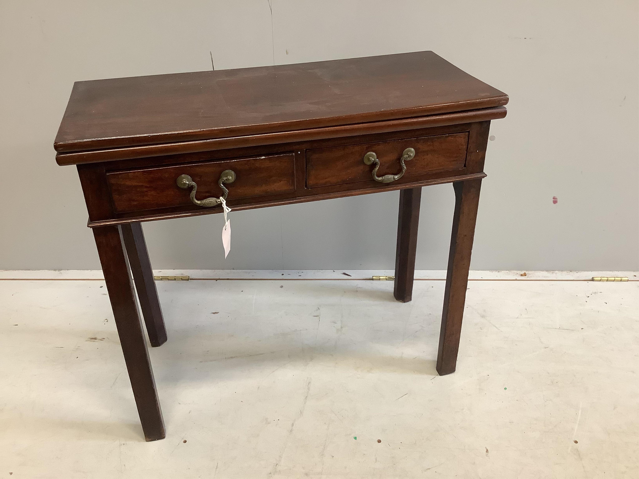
### Does the mahogany tea table measure wider than 2 m across?
no

### How far apart, point to point, are the folding table top at (265, 100) and the wooden table leg at (130, 327)? Answer in meters. Digits only.
0.51

### How wide is the wooden table leg at (130, 327) where the fingers would close on it? Answer in meters. Digits only.
0.05

### Going by actual dimensions, which is the bigger object here, the folding table top or the drawer front at (205, 179)?
folding table top

